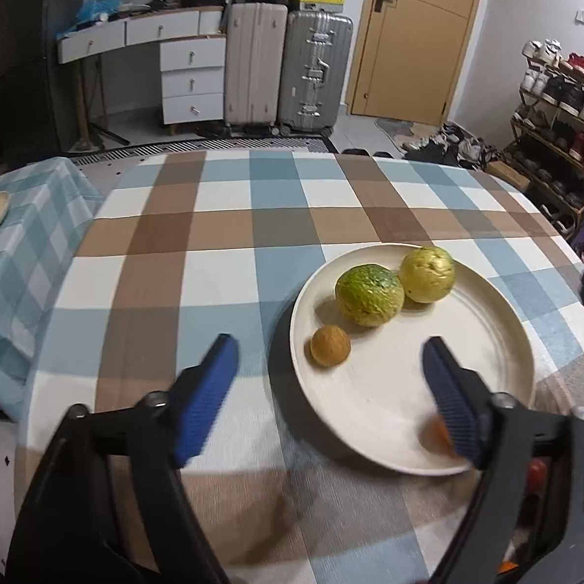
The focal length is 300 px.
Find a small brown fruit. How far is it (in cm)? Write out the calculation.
Pixel: (331, 346)
Edges: (314, 363), (344, 330)
Size in the image = √((344 − 314)² + (363 − 330)²) = 45 px
Real size ≈ 3.0 cm
Distance = focal length × real size / size in the image = 300 × 3.0 / 45 = 20.0 cm
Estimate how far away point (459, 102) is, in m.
2.23
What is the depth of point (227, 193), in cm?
34.1
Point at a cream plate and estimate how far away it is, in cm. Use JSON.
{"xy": [484, 343], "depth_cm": 23.2}
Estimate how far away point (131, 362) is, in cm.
17.5
